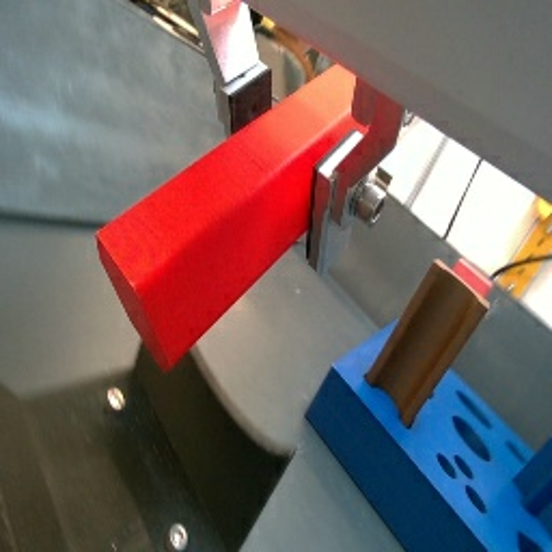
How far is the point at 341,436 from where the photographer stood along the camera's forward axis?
0.293 metres

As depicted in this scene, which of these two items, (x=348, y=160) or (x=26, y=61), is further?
(x=26, y=61)

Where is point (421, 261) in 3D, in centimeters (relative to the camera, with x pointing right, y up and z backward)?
(24.1, 1.7, -53.3)

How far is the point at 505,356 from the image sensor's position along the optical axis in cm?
46.9

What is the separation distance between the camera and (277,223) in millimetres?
116

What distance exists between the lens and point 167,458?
20.8cm

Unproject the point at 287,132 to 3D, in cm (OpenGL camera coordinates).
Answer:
(0.6, 3.8, -11.8)

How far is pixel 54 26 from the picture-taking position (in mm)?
331

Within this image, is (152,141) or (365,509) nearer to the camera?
(365,509)

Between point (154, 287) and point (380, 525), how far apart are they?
264 millimetres

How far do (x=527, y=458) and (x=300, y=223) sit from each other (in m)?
0.414

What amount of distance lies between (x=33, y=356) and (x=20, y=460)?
74 mm

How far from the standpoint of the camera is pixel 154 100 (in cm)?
41.3

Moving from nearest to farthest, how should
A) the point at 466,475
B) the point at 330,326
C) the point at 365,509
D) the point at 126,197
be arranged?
the point at 365,509 < the point at 466,475 < the point at 126,197 < the point at 330,326

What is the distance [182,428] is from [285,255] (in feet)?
1.262

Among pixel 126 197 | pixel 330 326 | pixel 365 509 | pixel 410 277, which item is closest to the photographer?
pixel 365 509

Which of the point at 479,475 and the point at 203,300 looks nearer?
the point at 203,300

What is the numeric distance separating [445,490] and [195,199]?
261mm

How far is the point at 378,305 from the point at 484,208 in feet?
0.712

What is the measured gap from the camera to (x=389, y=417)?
0.934 feet

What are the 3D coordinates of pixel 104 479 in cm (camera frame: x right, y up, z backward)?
(-8.9, -8.3, -18.0)

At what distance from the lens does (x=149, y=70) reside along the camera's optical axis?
16.25 inches

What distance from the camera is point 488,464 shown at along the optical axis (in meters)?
0.319
